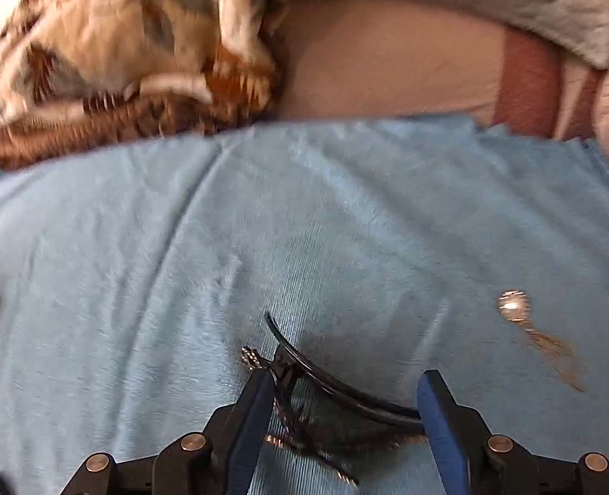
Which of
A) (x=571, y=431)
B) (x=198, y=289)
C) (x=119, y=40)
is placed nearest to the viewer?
(x=571, y=431)

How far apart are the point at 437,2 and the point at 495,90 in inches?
4.87

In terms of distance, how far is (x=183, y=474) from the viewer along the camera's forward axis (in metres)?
0.06

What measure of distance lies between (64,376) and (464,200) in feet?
1.06

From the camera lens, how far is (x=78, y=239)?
0.26 meters

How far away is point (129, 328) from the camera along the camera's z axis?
198 millimetres

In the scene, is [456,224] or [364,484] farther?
[456,224]

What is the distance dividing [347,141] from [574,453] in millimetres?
313

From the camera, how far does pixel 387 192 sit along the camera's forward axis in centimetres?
26.0

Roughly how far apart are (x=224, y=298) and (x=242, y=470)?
0.14m

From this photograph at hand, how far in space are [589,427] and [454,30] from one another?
1.246 ft

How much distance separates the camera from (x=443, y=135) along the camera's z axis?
0.32 m

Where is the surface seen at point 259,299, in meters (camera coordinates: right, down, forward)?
(-0.027, 0.031, 0.203)

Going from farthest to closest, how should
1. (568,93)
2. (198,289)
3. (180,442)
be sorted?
1. (568,93)
2. (198,289)
3. (180,442)

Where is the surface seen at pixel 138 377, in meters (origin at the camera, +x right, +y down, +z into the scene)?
(-0.101, 0.073, 0.176)

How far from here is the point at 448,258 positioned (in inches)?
8.31

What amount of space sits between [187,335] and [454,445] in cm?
16.3

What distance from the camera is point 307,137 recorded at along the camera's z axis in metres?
0.33

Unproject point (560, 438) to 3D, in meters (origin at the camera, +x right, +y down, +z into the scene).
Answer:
(0.137, 0.100, 0.123)

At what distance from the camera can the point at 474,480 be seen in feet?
0.19

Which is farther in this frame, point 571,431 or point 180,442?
point 571,431

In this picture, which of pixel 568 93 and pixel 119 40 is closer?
pixel 119 40

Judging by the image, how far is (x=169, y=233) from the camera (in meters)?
0.25
